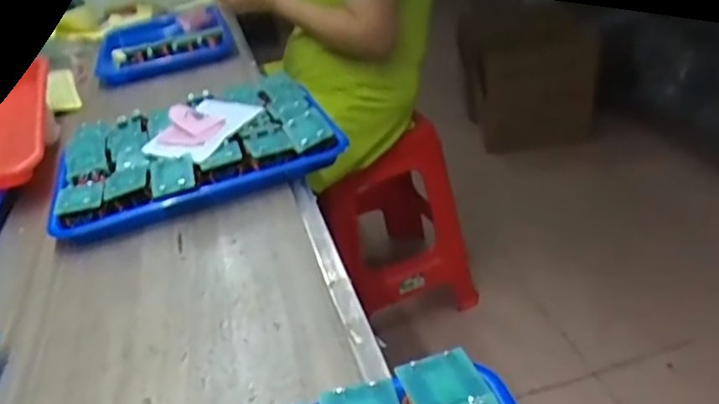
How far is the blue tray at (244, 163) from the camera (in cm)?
75.9
